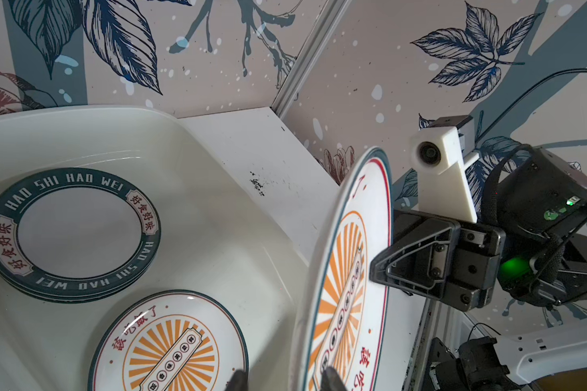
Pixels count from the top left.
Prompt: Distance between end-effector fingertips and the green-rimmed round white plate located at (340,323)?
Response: ~6.0 cm

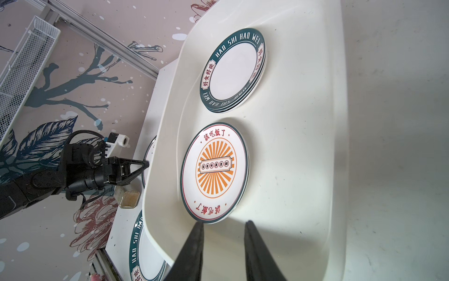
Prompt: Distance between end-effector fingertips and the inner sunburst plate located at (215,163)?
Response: ~22.1 cm

